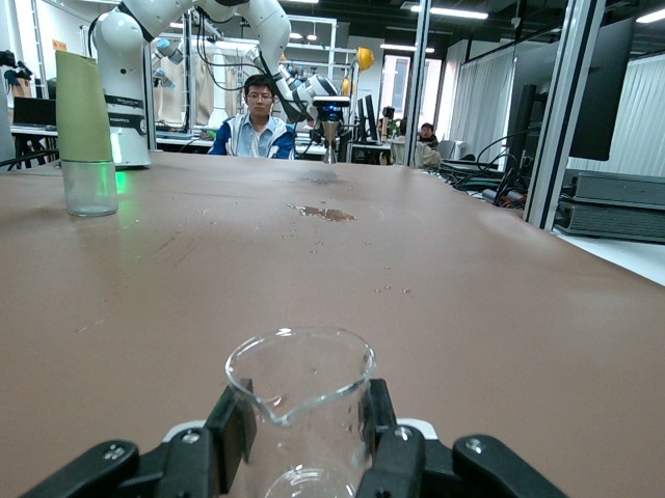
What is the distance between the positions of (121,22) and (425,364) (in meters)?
1.140

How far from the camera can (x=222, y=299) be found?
0.370m

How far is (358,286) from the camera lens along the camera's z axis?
1.395ft

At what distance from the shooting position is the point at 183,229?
0.583m

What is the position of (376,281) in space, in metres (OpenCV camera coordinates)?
(0.046, 0.034, 0.442)

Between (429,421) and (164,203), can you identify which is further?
(164,203)

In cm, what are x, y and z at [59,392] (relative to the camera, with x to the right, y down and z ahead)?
(-16.1, 8.3, 23.3)

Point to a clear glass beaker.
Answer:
(300,385)

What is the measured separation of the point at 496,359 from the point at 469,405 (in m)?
0.068

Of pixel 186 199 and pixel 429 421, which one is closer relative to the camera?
pixel 429 421

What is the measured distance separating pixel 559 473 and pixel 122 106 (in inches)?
47.99

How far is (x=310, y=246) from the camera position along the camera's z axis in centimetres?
55.0

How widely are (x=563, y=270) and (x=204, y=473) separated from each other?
54.4cm

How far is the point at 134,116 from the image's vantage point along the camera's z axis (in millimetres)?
1105

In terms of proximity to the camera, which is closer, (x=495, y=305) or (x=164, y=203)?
(x=495, y=305)

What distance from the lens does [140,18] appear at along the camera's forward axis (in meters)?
1.051

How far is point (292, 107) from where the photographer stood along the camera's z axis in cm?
110.9

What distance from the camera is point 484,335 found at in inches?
13.36
